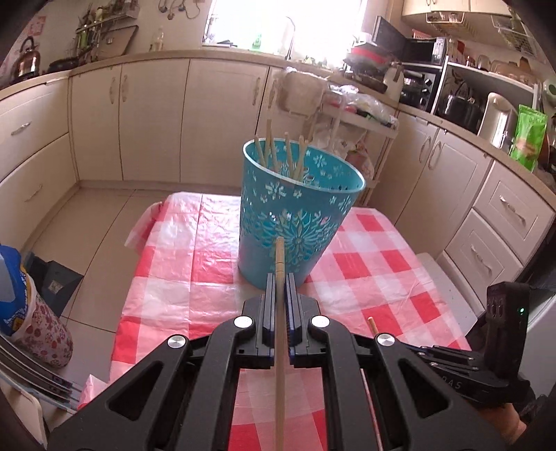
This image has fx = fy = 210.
> Give the pixel coordinates of a chopstick.
(279, 347)
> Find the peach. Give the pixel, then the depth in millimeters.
I can't spot any peach.
> Identify whichever of the teal cut-out basket and the surface at (440, 230) lies farther from the camera. Answer in a sentence.
In this photo, of the teal cut-out basket and the surface at (440, 230), the more distant one is the surface at (440, 230).
> Quick one: depth of the red-checked table at pixel (375, 277)? Answer in a sentence.
From the look of it, the red-checked table at pixel (375, 277) is 321mm from the camera.
